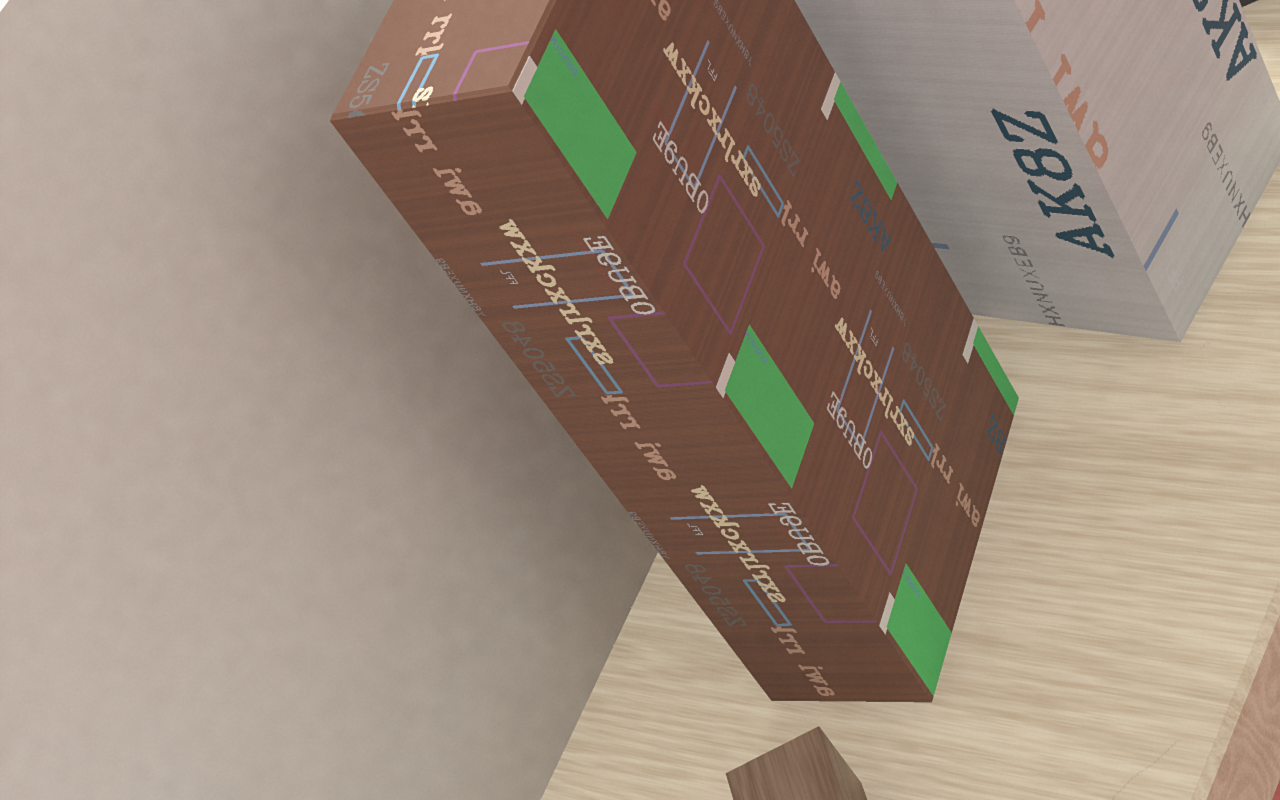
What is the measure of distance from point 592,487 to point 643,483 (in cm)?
8.3

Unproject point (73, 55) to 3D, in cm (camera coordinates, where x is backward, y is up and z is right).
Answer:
(-43.6, 6.3, -10.3)

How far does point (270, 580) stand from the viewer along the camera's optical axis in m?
0.48

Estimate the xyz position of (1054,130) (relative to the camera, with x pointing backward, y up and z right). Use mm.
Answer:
(-507, 57, 87)

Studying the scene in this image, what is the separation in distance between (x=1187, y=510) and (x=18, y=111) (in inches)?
10.04

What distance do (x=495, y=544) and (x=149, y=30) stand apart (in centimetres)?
14.4

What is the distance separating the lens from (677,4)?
0.44 m

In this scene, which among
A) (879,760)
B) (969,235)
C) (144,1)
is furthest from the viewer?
(969,235)

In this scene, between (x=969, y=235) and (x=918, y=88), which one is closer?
(x=918, y=88)

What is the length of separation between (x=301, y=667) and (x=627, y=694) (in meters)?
0.10

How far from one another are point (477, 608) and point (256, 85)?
0.13 metres

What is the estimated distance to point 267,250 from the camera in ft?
1.56

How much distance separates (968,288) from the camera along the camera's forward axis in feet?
1.89

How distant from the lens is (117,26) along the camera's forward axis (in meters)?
0.45

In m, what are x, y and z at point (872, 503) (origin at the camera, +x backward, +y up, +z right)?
(-0.495, -0.021, 0.048)

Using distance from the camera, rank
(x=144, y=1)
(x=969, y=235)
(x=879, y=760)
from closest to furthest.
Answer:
(x=144, y=1) → (x=879, y=760) → (x=969, y=235)

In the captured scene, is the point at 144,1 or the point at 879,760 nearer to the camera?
the point at 144,1

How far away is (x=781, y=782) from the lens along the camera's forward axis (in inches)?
19.24

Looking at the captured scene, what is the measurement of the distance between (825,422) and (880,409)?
2.4 cm

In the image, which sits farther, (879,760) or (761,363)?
(879,760)

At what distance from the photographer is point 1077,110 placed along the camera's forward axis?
1.646 feet

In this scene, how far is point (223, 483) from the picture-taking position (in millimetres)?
468

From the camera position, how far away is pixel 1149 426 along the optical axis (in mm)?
535
